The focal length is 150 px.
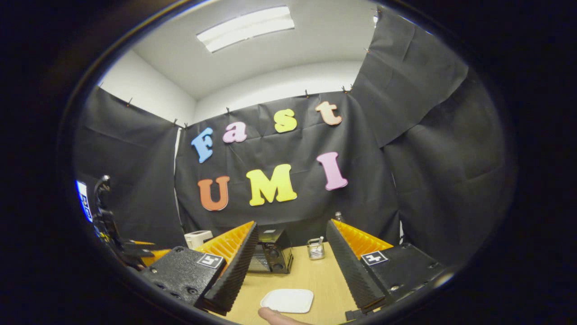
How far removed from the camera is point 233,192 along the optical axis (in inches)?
42.08

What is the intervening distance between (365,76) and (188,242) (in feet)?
6.500

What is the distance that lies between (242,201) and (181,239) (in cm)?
77.2

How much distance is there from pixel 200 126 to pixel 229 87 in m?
1.545

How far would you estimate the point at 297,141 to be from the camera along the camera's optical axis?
119.4 cm

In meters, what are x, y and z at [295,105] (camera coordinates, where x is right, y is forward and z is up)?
(0.053, 1.336, 0.675)

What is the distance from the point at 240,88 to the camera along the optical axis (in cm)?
216.3

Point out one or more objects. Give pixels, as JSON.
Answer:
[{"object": "bare white plate", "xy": [287, 300]}]

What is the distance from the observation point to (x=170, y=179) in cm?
102.1

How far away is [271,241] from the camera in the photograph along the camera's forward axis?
0.450m

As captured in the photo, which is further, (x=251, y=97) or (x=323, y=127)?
(x=251, y=97)

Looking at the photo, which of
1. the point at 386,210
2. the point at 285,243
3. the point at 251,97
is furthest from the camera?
the point at 251,97

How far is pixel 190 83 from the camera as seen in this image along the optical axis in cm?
181.1

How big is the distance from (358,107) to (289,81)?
137.3 centimetres

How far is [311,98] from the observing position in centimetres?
136.1

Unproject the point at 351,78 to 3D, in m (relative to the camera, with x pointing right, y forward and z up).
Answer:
(1.023, 1.834, 1.623)

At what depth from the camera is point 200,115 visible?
2.093 meters
